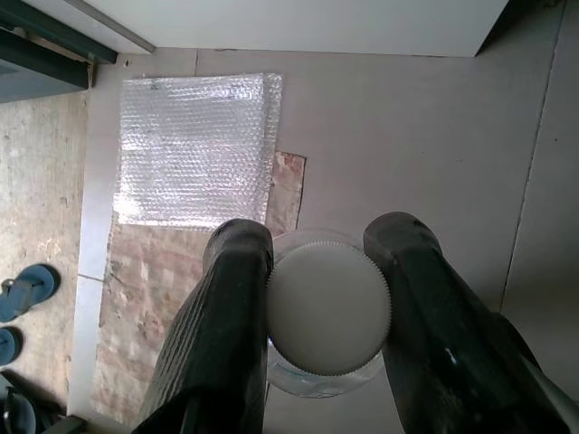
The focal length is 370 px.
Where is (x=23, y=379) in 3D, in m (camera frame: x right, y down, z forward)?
(-0.696, 0.424, 0.941)

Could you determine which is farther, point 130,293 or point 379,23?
point 130,293

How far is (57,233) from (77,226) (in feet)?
0.230

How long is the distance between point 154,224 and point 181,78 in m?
0.296

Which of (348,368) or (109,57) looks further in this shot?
(109,57)

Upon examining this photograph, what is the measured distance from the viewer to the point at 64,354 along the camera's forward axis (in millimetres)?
896

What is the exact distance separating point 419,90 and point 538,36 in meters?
0.183

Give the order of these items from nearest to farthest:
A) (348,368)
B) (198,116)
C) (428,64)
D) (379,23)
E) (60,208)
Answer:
(348,368)
(379,23)
(428,64)
(198,116)
(60,208)

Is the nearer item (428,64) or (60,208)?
(428,64)

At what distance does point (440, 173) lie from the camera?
0.602 m

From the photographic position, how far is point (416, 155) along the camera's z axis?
0.610m

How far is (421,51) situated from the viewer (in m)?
0.580

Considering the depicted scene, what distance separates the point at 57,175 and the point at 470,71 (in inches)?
35.89

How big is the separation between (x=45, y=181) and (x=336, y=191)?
0.725 metres

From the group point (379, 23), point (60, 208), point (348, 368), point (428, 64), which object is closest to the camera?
point (348, 368)

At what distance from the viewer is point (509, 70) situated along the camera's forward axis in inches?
22.28

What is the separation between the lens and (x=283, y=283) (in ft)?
0.258

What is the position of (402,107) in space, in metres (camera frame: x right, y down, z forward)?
(0.181, -0.180, 0.611)

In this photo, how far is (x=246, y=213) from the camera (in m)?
0.691

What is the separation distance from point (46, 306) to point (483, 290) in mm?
986

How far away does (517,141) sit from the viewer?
569 millimetres

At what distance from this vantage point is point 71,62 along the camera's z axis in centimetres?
72.3

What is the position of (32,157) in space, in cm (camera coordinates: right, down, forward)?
(-64.6, -14.1, 90.3)
